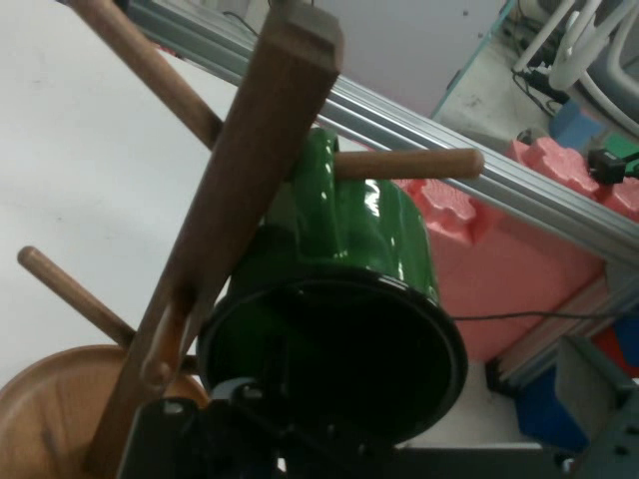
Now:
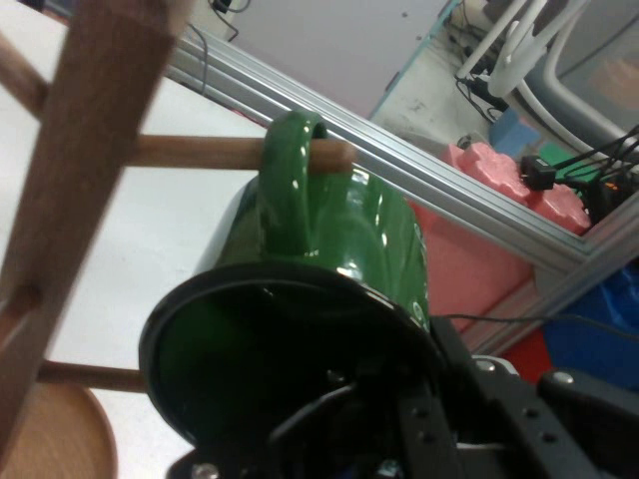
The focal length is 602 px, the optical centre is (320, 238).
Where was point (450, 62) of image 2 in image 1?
[506, 56]
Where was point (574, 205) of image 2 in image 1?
out of view
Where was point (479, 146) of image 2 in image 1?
[544, 141]
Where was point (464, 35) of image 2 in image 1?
[519, 28]
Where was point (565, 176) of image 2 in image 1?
[634, 168]
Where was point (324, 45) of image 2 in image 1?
[385, 48]
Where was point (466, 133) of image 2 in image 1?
[526, 127]
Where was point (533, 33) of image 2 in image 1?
[595, 24]
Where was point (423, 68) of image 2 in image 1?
[480, 63]
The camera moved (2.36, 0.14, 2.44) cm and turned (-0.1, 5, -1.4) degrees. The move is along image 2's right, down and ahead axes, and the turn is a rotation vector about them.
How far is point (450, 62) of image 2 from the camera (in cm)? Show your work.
Match in image 1: (506, 56)
Lens distortion: small
Without the rotation = (506, 56) rotated by (0.1, -5, 1.4) degrees = (454, 63)
Shift in x = 454 − 450 = 4 px, too small to triangulate
Depth by eye ≈ 330.8 cm
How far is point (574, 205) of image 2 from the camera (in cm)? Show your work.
Match in image 1: out of view, so can't triangulate
Depth by eye ≈ 124.4 cm
